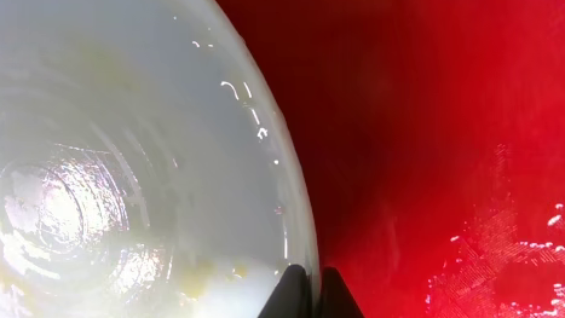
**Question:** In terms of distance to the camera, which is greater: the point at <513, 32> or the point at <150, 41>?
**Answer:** The point at <150, 41>

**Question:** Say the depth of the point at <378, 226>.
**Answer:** About 97mm

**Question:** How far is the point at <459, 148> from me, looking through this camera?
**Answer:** About 85mm

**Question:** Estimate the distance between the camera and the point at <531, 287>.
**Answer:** About 89mm

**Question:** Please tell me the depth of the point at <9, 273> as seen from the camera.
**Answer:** About 144mm

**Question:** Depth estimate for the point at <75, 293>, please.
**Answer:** About 137mm

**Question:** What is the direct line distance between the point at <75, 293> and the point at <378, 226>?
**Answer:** About 104mm

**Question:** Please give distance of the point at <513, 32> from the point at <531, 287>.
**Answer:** About 59mm

